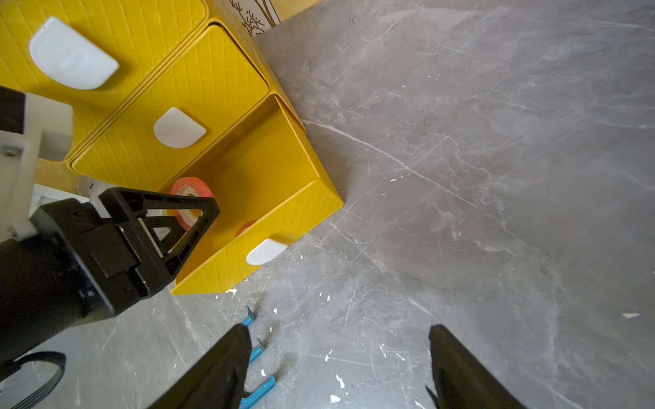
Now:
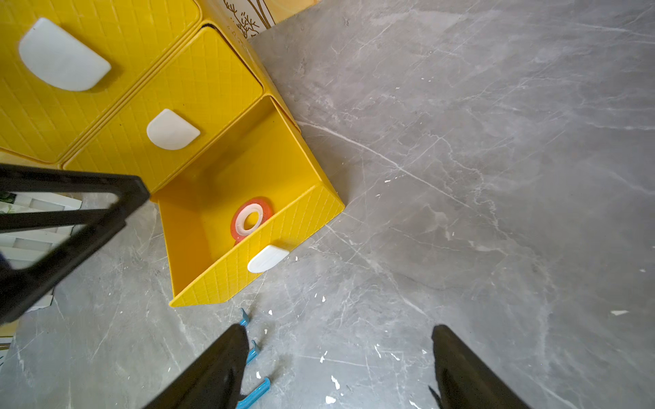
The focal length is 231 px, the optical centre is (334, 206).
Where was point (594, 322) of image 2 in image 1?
[605, 325]
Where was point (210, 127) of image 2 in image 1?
[216, 125]
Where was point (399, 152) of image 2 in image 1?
[405, 150]
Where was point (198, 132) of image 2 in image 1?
[204, 130]
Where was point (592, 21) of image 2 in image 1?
[605, 17]
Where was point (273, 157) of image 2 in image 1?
[278, 155]
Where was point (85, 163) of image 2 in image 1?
[93, 161]
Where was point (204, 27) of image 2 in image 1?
[210, 25]
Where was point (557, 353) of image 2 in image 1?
[566, 355]
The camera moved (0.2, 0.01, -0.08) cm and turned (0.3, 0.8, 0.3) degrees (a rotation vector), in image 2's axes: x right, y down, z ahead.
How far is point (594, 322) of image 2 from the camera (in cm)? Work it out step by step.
Match in image 1: (605, 325)
Lens distortion: small, but non-square pixels can throw off triangulation
Estimated depth ~ 15.7 cm
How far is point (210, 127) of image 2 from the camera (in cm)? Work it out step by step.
Match in image 1: (216, 125)
Lens distortion: small
Without the rotation = (216, 125) rotated by (-0.3, -0.8, -0.3) degrees = (212, 126)
Parallax in x = 212 - 210 = 2 px, too small to triangulate
Estimated depth ~ 24.4 cm
